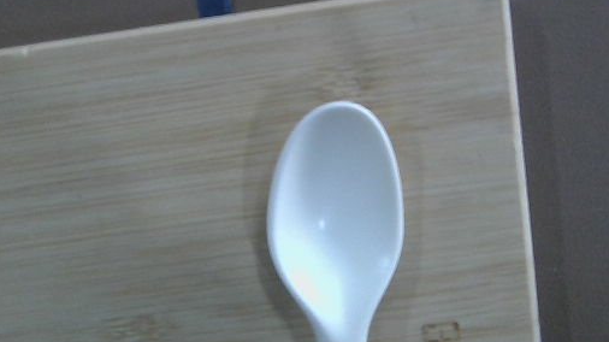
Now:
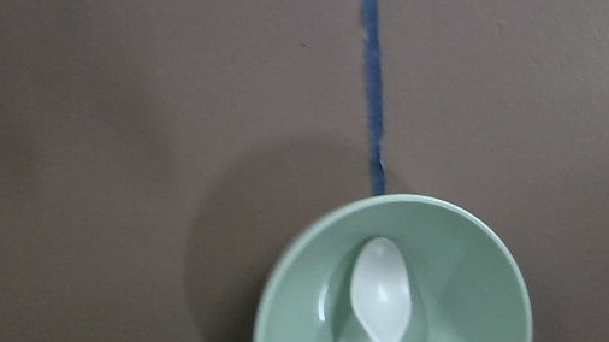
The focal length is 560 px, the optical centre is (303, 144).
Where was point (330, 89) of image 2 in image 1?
out of view
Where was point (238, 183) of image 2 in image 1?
out of view
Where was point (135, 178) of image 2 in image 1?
out of view
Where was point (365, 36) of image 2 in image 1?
out of view
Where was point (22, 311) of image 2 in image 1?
out of view
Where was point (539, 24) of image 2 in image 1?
out of view
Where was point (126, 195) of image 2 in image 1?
out of view
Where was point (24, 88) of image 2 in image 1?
out of view
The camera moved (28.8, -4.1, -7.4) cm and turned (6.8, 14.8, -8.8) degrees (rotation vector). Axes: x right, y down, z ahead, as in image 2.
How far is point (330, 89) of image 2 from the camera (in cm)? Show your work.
Match in image 1: out of view, so can't triangulate
Estimated depth ≈ 30.4 cm
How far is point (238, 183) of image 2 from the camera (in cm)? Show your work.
Match in image 1: out of view, so can't triangulate
Estimated depth ≈ 29.4 cm
